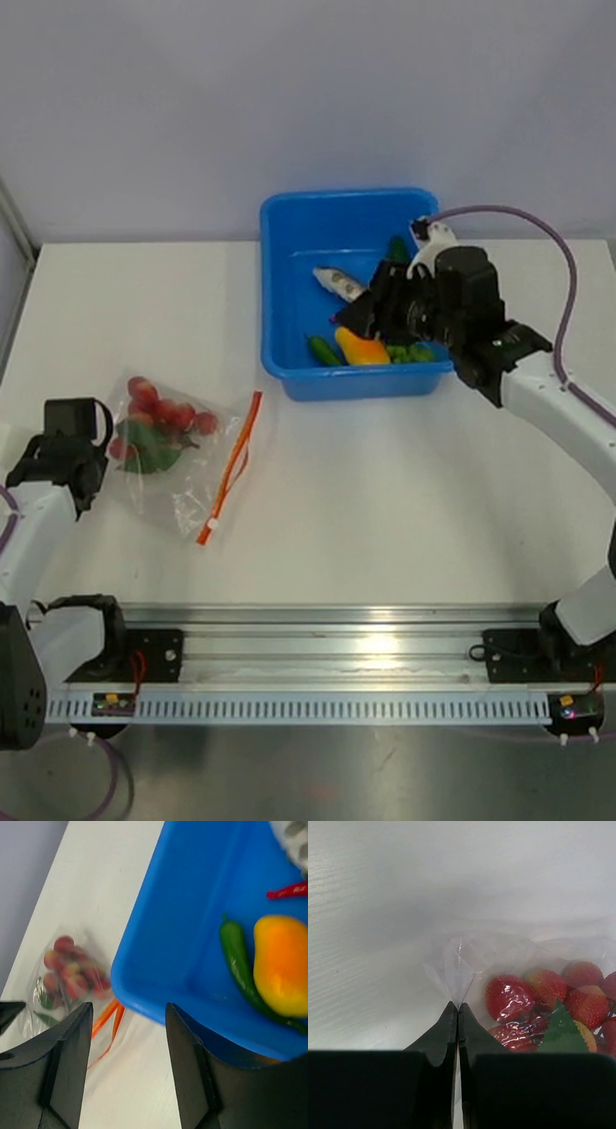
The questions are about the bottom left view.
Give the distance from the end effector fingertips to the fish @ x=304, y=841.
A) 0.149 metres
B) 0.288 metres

B

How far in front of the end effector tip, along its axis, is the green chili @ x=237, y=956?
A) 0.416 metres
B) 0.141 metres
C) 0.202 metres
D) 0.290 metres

B

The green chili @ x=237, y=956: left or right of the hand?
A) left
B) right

B

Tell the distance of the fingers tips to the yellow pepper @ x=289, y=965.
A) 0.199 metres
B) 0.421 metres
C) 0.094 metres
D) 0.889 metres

A

